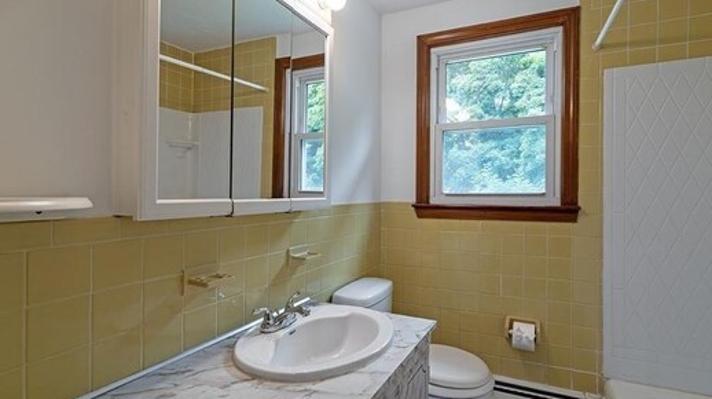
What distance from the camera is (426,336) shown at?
1.31m

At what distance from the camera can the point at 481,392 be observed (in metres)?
1.55

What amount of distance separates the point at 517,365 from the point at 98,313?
6.33 ft

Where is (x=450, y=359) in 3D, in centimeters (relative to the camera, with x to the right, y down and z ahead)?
(47, 78, 175)

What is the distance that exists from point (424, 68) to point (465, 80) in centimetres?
26

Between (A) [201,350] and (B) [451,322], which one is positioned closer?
(A) [201,350]

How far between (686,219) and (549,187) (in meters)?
0.60

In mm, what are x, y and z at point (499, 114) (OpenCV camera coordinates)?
(845, -494, 2012)

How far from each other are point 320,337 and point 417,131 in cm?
134

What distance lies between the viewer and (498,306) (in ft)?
6.45

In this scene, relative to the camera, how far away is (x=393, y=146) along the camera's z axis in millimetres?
2255

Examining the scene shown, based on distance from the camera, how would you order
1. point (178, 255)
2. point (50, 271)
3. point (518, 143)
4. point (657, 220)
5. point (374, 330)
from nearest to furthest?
point (50, 271)
point (178, 255)
point (374, 330)
point (657, 220)
point (518, 143)

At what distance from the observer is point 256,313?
1.28 meters

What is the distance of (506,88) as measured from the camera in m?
2.00

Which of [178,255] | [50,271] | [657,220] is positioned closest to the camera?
[50,271]

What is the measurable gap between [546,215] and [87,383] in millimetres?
1919

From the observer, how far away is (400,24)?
222cm

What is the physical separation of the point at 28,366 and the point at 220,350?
454 mm

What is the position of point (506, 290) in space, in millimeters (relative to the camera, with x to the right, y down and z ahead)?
(848, 507, 1947)

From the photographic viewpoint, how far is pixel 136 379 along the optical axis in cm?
97

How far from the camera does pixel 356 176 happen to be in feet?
6.54

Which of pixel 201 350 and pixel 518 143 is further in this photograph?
pixel 518 143

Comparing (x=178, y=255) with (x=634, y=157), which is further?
(x=634, y=157)
